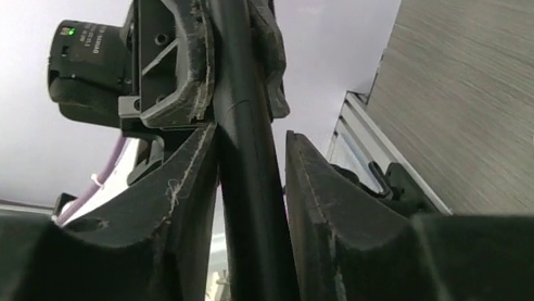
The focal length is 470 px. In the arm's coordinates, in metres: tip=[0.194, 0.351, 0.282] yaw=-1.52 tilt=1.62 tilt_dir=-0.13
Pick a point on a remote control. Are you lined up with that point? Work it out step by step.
Remote control: pixel (245, 140)
Going straight down, the gripper lands: right of the picture
Offset right in the picture ≈ 0.011 m, ignoring height (the point only appears left of the landing spot because of the viewpoint)
Offset up in the picture ≈ -0.013 m
Picture right, in the arm's axes = (cos(yaw), sin(yaw)) = (cos(-1.52), sin(-1.52)) = (0.051, -0.999)
Picture up, in the arm's axes = (-sin(yaw), cos(yaw)) = (0.999, 0.051)
Move = offset right × picture right + offset up × picture up = 0.011 × (0.051, -0.999) + (-0.013) × (0.999, 0.051) = (-0.012, -0.012) m
Target = tip + move = (0.194, 0.351) + (-0.012, -0.012) = (0.182, 0.339) m
Distance to move = √((-0.012)² + (-0.012)²) = 0.017 m
Lined up (within 0.02 m)? 0.017 < 0.02, so yes
